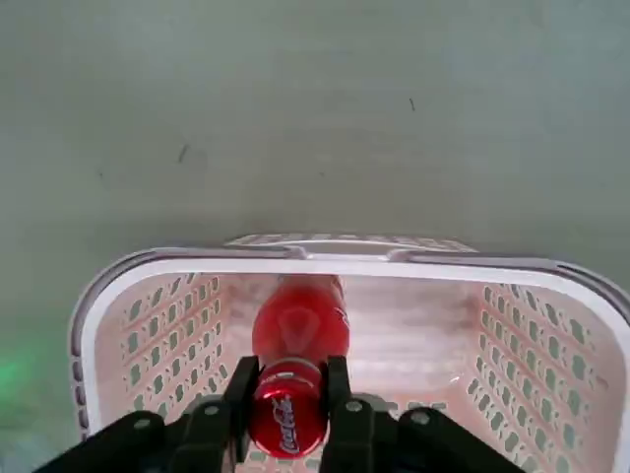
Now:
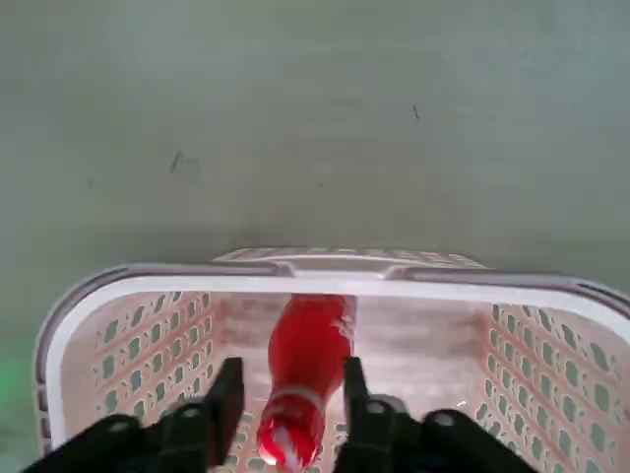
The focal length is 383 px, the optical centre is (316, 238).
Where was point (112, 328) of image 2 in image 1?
[136, 307]
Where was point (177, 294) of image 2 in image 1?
[191, 276]
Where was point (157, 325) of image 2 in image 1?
[173, 306]
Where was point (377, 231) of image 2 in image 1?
[377, 217]
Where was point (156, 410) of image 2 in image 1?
[172, 385]
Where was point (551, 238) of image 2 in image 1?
[541, 225]
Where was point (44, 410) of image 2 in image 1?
[79, 380]
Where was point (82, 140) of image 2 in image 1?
[94, 130]
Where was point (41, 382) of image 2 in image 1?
[76, 356]
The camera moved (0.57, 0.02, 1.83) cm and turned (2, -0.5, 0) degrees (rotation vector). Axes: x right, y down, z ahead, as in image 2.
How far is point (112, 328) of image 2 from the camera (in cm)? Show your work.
Match in image 1: (136, 307)
Lens distortion: small
With the camera's turn undone = (136, 307) rotated by (-2, 0.5, 0) degrees = (139, 321)
Shift in x = 139 - 112 = 27 px
Pixels from centre = 139 - 316 = -177 px
Depth = (focal length * move right - pixels from centre * move ahead) / shift = (383 * 0.57 - (-177) * 1.83) / 27 = (218.31 - (-323.91)) / 27 = 542.22 / 27 = 20.1 cm
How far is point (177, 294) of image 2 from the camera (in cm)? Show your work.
Match in image 1: (191, 276)
Lens distortion: small
With the camera's turn undone = (191, 276) rotated by (-2, 0.5, 0) degrees = (194, 289)
Shift in x = 194 - 177 = 17 px
Pixels from centre = 194 - 316 = -122 px
Depth = (focal length * move right - pixels from centre * move ahead) / shift = (383 * 0.57 - (-122) * 1.83) / 17 = (218.31 - (-223.26)) / 17 = 441.57 / 17 = 26.0 cm
